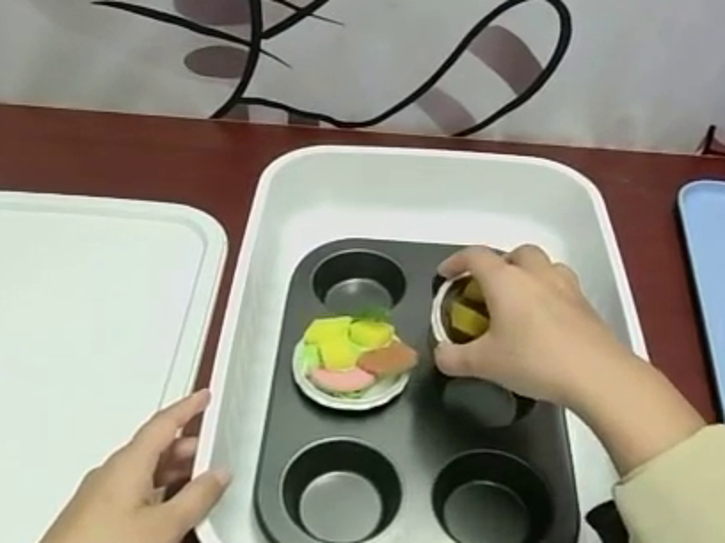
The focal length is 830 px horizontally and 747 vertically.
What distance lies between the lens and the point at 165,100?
746mm

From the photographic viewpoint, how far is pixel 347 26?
2.183ft

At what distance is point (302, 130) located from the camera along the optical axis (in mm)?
763

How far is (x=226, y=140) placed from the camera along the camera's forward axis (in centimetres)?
75.3

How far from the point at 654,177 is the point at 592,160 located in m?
0.06

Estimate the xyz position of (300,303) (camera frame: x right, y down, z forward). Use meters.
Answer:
(-0.043, 0.024, 0.582)

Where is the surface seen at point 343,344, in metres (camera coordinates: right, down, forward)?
(-0.012, 0.048, 0.507)

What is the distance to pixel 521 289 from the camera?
1.366 ft

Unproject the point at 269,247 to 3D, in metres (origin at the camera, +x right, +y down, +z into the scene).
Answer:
(-0.069, -0.021, 0.614)

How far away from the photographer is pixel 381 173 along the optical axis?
61.9 centimetres

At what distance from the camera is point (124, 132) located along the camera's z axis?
75.0 cm

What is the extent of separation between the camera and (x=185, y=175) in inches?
27.95

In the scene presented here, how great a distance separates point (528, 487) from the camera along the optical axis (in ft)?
1.65

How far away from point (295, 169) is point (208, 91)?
177 mm

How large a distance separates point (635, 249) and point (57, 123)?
526mm

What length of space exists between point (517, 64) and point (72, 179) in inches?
15.48
